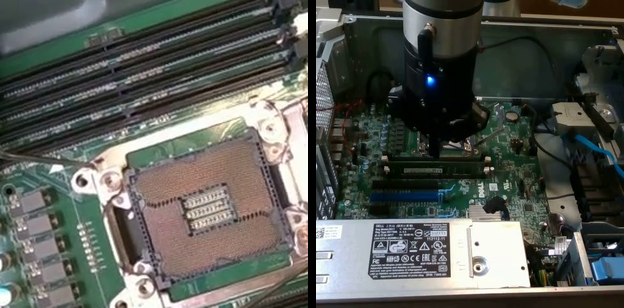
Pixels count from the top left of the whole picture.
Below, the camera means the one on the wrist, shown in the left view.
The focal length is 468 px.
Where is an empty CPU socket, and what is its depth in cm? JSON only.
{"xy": [200, 217], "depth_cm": 19.7}
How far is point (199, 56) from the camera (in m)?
0.199
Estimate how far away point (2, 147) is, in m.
0.201
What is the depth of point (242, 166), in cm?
19.6
